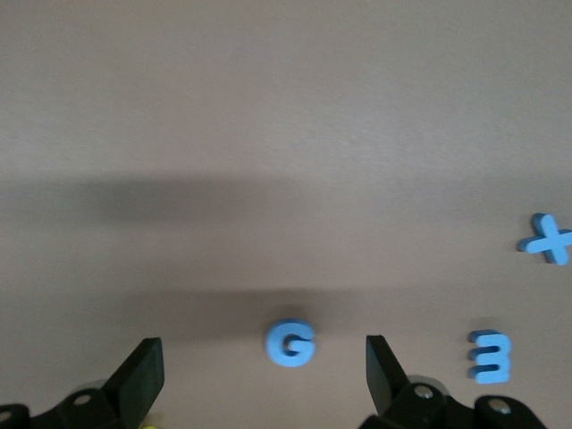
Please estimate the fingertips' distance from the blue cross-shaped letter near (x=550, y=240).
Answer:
That's about 205 mm.
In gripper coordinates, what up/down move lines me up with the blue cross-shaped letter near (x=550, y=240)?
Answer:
Go 35 mm up.
